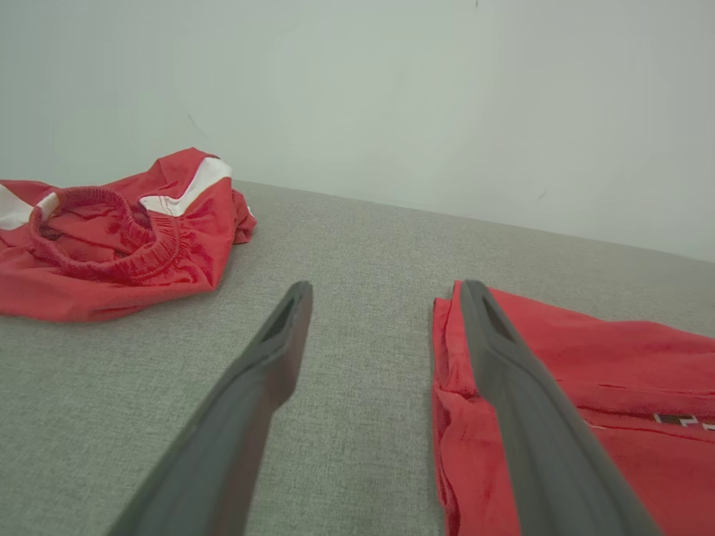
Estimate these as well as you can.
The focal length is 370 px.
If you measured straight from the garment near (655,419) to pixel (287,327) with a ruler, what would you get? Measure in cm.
23.3 centimeters
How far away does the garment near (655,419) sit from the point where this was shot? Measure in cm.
19.7 centimeters
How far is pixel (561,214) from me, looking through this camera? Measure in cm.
61.4 centimeters
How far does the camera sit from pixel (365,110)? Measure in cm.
57.6 centimeters
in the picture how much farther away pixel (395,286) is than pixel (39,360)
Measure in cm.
7.6 centimeters
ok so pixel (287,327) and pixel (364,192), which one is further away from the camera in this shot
pixel (364,192)
